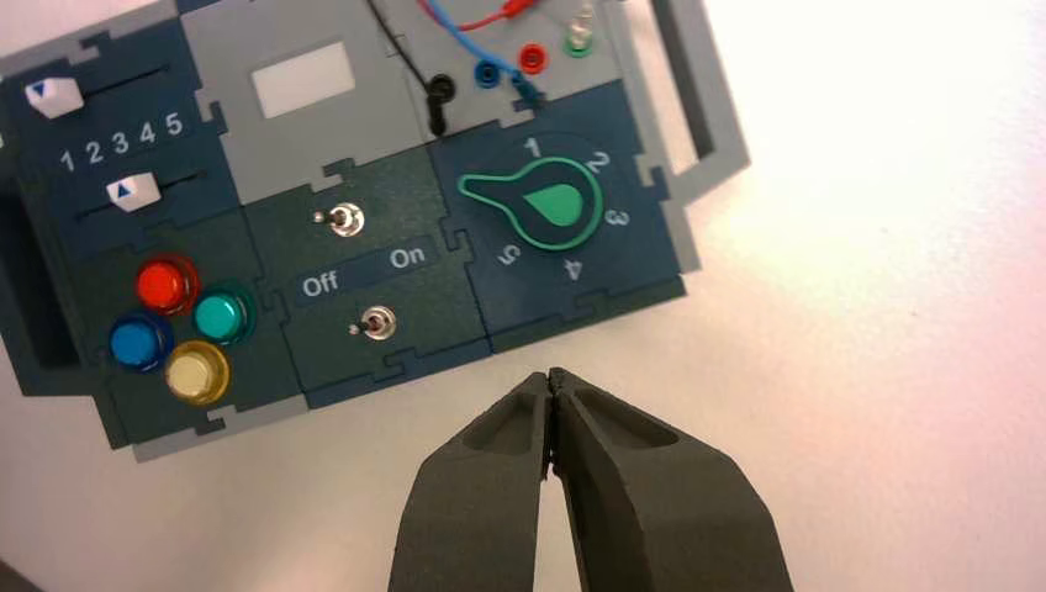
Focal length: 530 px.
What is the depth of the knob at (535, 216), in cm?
23.7
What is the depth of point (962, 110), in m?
0.33
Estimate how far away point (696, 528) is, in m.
0.07
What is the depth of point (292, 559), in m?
0.36
